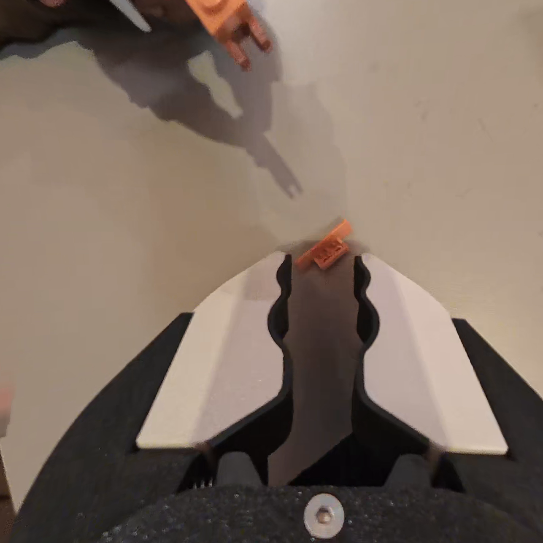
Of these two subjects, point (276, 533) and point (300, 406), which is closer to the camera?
point (276, 533)

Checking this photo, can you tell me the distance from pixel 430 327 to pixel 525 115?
131 millimetres

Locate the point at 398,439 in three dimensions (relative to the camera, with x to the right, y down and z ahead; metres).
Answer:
(0.025, 0.034, 0.064)

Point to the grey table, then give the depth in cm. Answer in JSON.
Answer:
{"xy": [467, 137], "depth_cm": 15.1}

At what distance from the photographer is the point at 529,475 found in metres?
0.052

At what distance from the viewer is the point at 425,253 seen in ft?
0.489

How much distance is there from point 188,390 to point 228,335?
1.8 cm

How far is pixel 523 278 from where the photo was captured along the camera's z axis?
0.134m

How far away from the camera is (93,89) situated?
0.225 m

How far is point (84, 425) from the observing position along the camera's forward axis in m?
0.071

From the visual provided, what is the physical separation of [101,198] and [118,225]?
0.067ft

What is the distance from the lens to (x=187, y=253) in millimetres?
188

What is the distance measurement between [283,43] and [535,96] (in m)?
0.132

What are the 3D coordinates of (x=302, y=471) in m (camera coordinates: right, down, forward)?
(0.015, 0.090, 0.151)

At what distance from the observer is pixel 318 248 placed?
0.160 m

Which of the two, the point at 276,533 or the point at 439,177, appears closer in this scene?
the point at 276,533

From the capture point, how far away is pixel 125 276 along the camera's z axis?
0.646ft
